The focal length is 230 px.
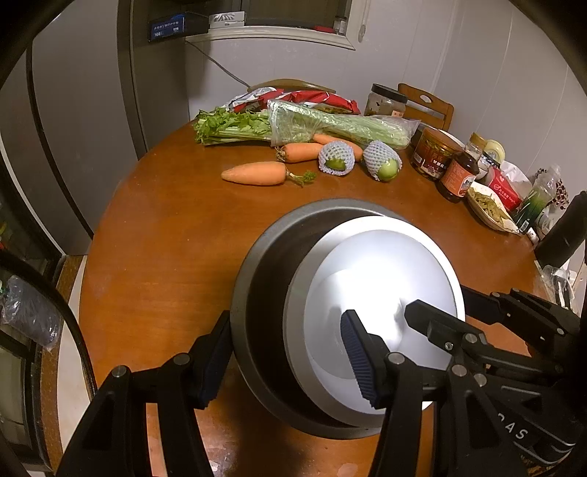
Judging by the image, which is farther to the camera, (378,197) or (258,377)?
(378,197)

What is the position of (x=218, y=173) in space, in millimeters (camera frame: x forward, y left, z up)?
(308, 110, 123)

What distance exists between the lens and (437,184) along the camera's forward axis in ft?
1.24

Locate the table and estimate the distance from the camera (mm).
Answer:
(165, 220), 244 mm

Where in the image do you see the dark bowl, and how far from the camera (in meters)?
[264, 294], 0.118 meters

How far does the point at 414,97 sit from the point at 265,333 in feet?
4.51

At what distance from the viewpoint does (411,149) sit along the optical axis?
1.599 ft

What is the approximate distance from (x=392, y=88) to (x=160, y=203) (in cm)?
147.9

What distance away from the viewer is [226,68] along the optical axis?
865 mm

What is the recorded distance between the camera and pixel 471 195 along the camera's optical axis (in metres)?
0.34

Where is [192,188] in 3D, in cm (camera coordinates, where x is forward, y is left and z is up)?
(28.3, 13.8, 9.5)

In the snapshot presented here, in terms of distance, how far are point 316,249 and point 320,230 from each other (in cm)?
3.5

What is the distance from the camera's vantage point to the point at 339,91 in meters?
1.06

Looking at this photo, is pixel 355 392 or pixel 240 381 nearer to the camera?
pixel 355 392

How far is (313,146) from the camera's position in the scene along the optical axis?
333mm

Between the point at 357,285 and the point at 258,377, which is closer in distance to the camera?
the point at 258,377

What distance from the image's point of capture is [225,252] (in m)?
0.23

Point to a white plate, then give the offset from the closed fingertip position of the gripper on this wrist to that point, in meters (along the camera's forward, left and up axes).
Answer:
(382, 294), offset (0.015, -0.063, 0.009)

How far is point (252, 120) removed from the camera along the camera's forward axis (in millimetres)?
323

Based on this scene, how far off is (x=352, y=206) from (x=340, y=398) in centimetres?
11.1
